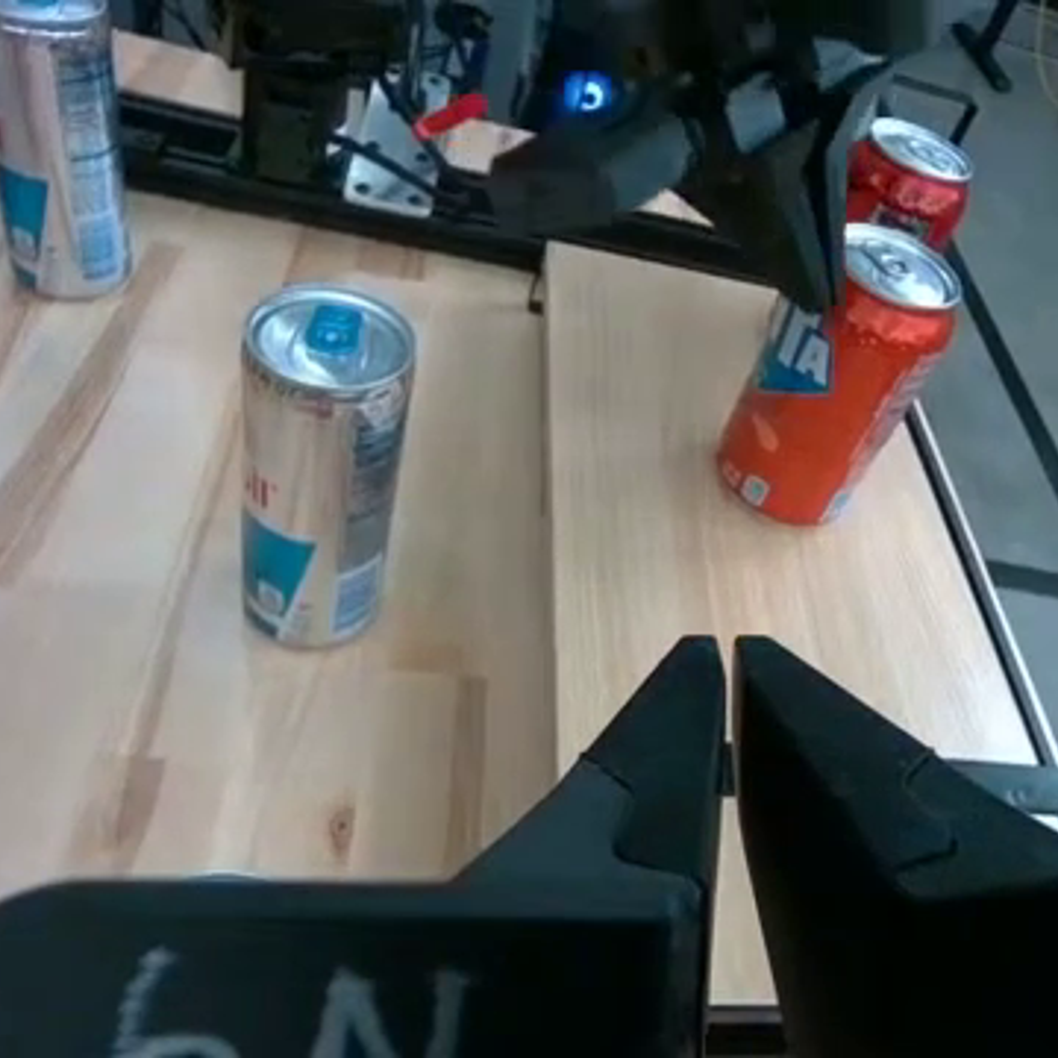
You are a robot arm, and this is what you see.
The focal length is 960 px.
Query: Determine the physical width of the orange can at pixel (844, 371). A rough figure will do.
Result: 7 cm.
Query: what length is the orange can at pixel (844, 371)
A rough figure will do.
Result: 13 cm.
